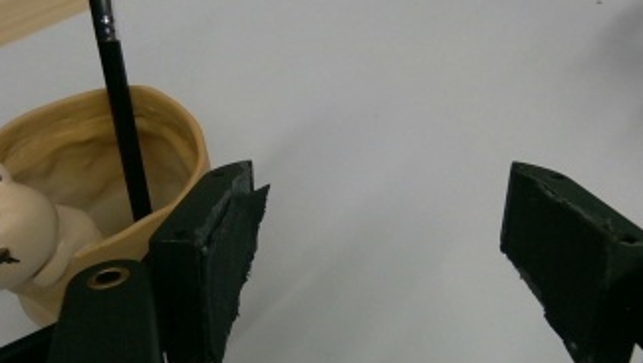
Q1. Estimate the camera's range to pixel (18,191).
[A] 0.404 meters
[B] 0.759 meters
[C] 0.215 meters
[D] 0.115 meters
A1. D

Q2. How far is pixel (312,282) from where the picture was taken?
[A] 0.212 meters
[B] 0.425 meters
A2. A

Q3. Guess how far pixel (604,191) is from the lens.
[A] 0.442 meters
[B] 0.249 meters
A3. B

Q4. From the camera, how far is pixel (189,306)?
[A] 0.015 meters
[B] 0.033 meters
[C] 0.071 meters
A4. C

